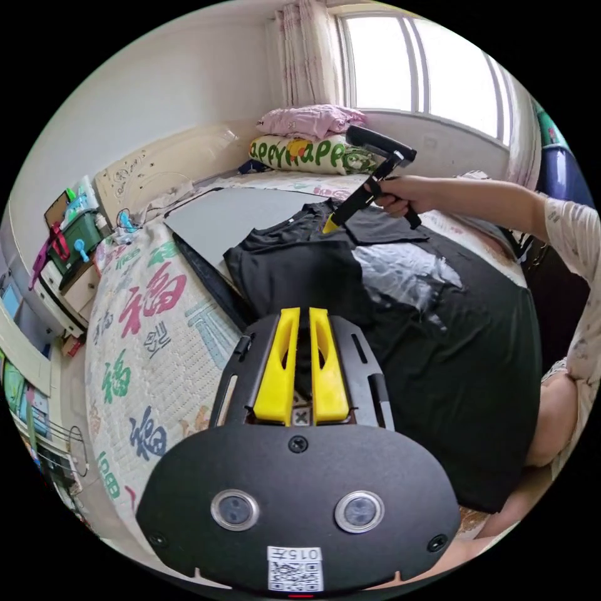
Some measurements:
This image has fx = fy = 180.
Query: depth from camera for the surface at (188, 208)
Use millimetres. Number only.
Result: 817
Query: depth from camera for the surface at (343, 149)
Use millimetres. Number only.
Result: 902
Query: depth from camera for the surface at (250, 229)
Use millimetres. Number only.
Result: 471
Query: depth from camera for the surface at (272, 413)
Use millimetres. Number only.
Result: 60
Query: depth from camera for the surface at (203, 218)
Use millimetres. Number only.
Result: 617
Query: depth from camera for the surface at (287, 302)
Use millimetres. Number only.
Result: 279
